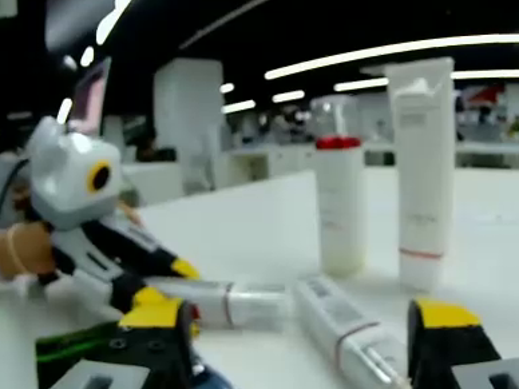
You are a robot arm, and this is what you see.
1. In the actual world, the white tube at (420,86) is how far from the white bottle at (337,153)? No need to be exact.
Roughly 4 in in a straight line.
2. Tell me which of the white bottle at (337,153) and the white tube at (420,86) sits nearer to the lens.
The white tube.
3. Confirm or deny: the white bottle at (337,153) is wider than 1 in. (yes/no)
yes
